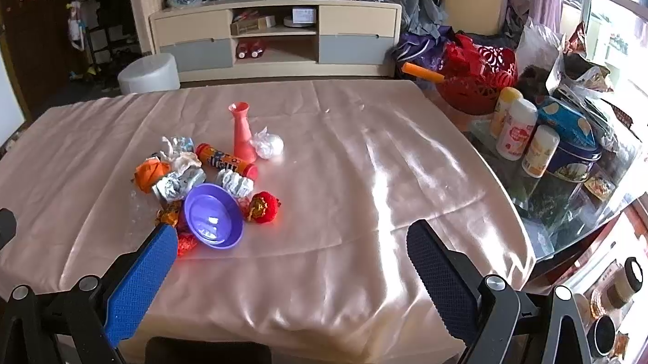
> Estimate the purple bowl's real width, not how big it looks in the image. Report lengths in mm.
77 millimeters
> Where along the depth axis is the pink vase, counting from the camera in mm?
405 millimeters
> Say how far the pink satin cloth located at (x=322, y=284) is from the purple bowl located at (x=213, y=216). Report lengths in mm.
143 millimeters
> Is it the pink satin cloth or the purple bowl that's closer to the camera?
the pink satin cloth
